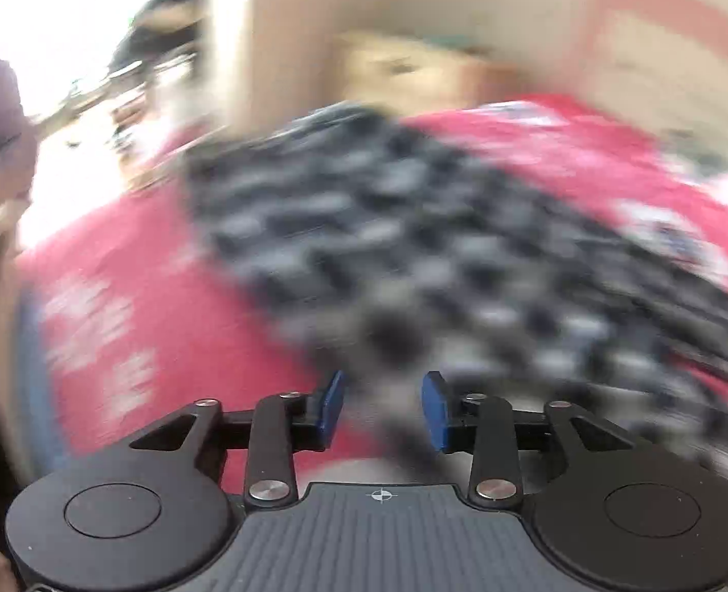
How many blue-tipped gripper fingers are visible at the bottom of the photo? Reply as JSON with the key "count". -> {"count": 2}
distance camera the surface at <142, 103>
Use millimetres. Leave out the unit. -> 1270
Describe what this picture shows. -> A blurry view from above a two-fingered gripper shows a black, grey and white checkered cloth spread over a red cover with pale floral patterns.
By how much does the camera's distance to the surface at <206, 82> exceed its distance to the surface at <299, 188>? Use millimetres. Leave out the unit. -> 931
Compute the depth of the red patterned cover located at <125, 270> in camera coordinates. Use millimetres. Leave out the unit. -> 252
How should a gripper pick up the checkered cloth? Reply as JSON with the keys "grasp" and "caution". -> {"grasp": "pinch a fold or an edge of the cloth between the fingertips", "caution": "lift slowly so the cover underneath is not caught as well"}
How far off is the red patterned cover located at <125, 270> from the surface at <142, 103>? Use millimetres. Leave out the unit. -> 1492
